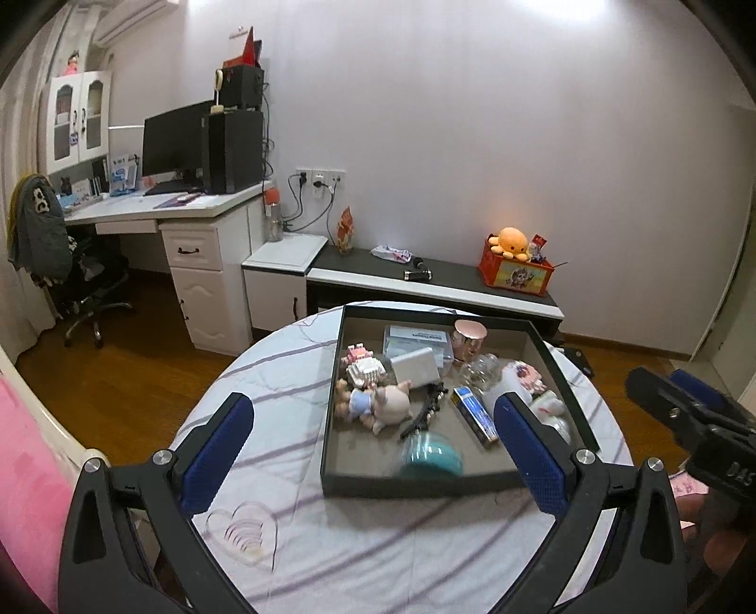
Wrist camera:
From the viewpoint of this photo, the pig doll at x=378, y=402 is 280 mm away.
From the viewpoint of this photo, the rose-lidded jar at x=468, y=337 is 356 mm away.
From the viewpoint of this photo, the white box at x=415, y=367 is 324 mm away.
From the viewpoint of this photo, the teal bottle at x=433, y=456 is 216 mm away.
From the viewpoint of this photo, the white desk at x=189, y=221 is 912 mm away.
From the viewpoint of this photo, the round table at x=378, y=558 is 176 mm away.
